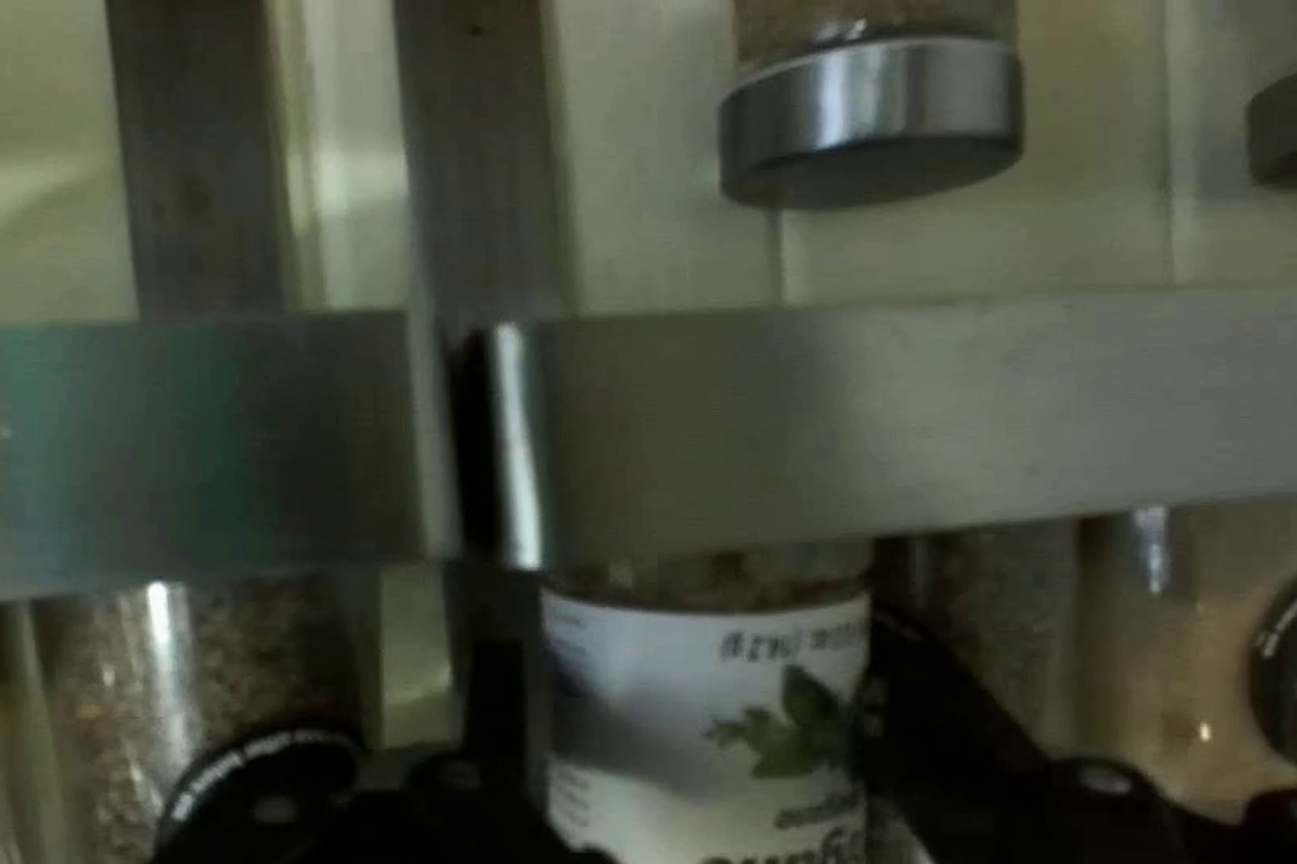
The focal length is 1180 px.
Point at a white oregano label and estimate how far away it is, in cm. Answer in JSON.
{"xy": [735, 824], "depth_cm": 14.4}
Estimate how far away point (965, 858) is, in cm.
13.8
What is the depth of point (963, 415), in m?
0.127
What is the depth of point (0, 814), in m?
0.146
